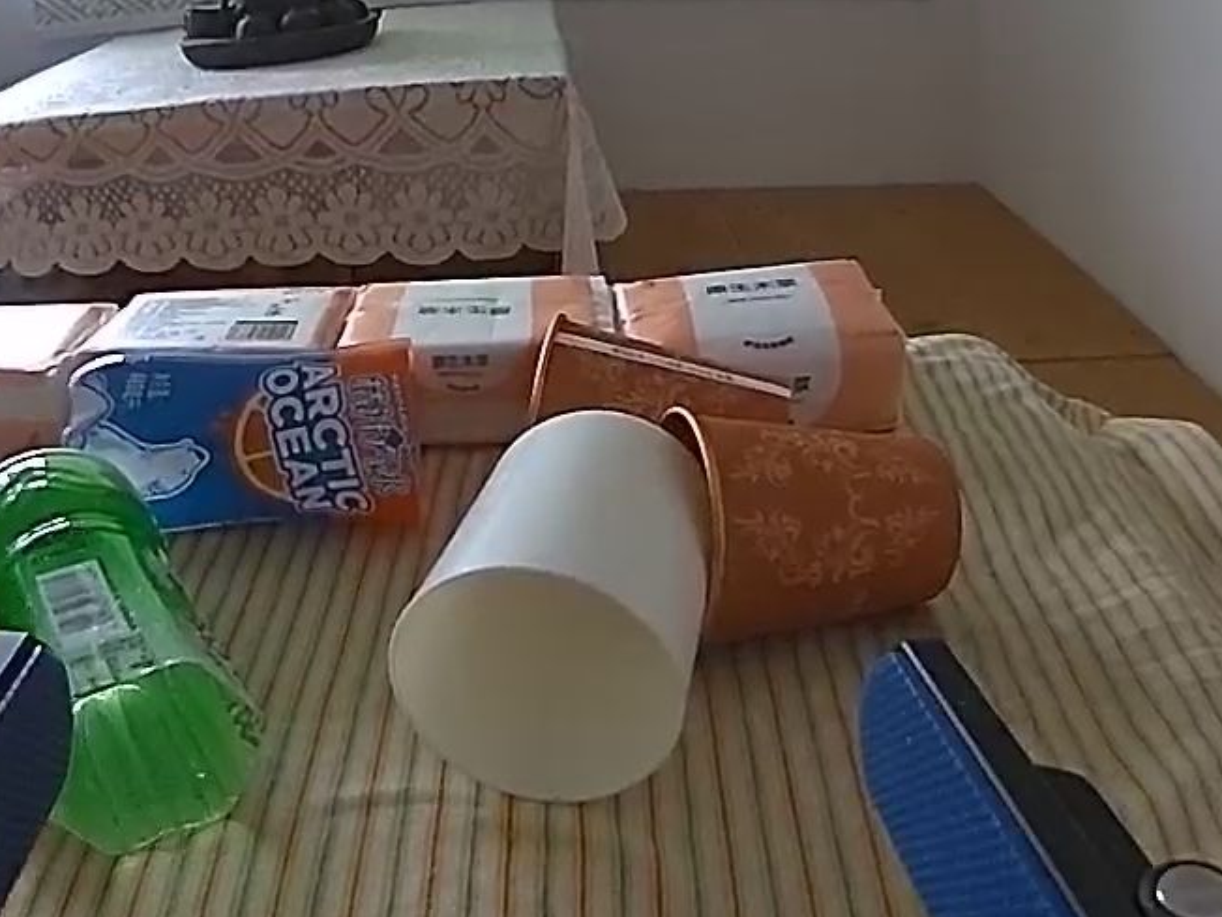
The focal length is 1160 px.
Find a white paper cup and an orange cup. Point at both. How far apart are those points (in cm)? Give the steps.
White paper cup: pixel (544, 655), depth ≈ 26.6 cm
Orange cup: pixel (825, 527), depth ≈ 30.9 cm
Difference across the image ≈ 8.5 cm
Depth difference = 30.9 - 26.6 = 4.3 cm
Distance = sqrt(difference across the image^2 + depth difference^2) = sqrt(8.5^2 + 4.3^2) = 9.5 cm
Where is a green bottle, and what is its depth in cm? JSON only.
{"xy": [64, 561], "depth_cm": 29.5}
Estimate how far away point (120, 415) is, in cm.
38.5
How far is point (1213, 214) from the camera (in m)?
1.07
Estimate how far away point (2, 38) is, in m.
1.77
